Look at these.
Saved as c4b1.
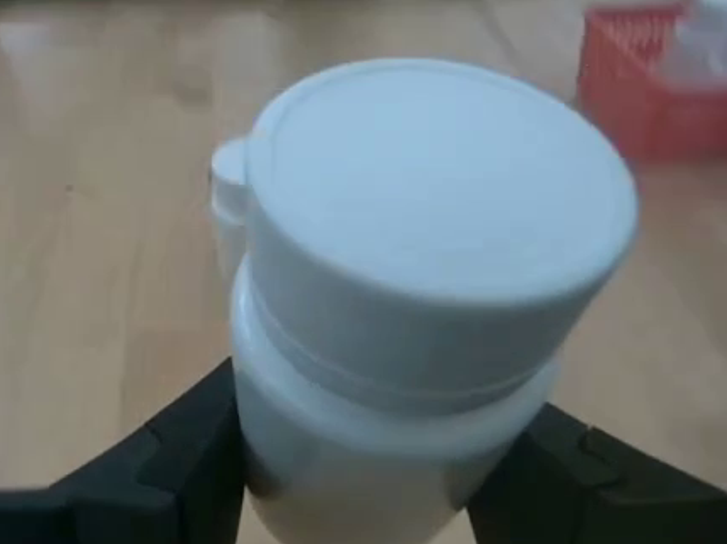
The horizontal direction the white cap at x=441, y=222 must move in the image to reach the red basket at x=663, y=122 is right.
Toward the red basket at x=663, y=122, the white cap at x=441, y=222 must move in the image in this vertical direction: up.
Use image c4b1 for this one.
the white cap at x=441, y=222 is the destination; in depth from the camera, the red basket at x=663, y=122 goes closer
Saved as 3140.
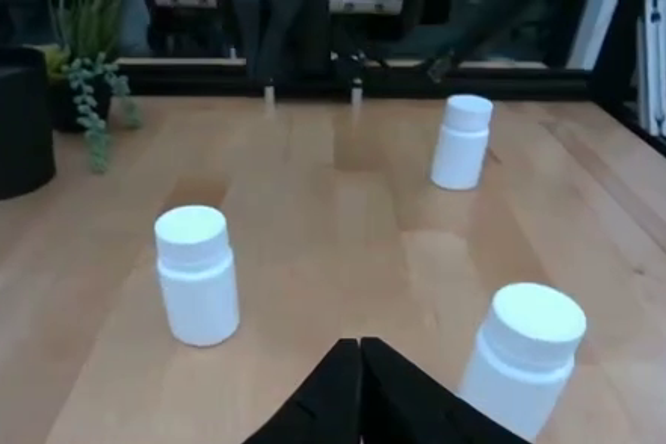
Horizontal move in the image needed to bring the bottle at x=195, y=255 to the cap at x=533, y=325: right.
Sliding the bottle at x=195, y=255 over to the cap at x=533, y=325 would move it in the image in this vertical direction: down.
